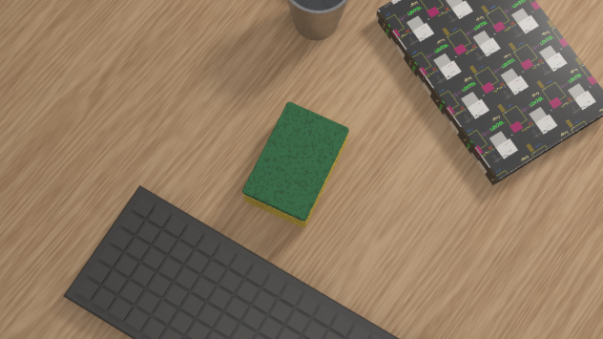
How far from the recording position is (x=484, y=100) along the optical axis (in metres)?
0.897

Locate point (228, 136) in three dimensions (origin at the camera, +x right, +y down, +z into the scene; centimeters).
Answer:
(-7.6, -3.5, 90.8)

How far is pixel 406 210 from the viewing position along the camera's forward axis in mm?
885

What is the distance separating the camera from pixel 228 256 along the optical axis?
85.3cm

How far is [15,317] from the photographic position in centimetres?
85.1

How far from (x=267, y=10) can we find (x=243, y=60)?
0.214ft

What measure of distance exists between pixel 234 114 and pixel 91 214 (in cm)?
17.7

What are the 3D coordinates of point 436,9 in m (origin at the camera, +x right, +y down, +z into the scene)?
(0.145, -0.172, 0.928)

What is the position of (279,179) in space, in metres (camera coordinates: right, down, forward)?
(-0.022, 0.009, 0.858)

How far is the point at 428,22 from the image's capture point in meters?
0.923

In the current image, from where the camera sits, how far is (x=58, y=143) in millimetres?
904

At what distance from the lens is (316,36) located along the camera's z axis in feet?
3.047

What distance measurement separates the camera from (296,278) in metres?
0.851

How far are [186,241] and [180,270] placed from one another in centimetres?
2.9

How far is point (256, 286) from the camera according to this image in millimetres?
847
